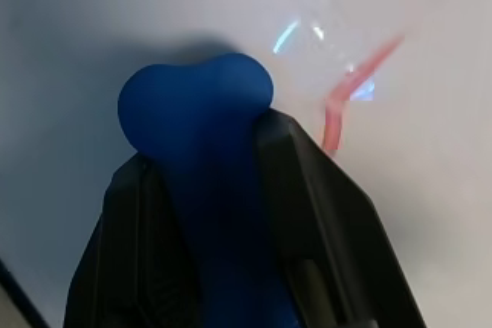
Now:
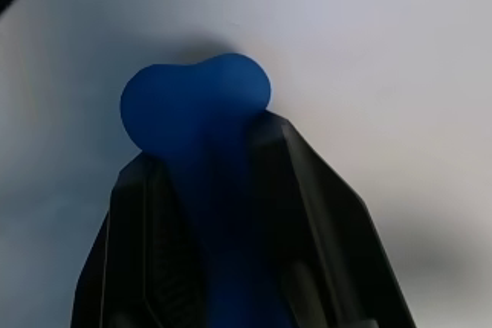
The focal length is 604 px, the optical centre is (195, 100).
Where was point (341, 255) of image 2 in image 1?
on the gripper
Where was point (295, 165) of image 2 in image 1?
on the gripper
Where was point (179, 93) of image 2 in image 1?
moved
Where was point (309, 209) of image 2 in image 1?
on the gripper
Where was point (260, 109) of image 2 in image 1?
on the gripper
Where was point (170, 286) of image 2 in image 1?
on the gripper
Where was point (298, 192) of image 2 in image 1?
on the gripper
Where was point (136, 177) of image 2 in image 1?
on the gripper
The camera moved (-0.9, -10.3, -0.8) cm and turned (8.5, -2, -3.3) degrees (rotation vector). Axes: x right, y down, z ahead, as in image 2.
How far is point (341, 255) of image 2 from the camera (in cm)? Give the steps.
In image 1: it moves with the camera, so can't triangulate
Estimated depth ≈ 8.9 cm
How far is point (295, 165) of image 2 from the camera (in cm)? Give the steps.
In image 1: it moves with the camera, so can't triangulate
Estimated depth ≈ 10.3 cm
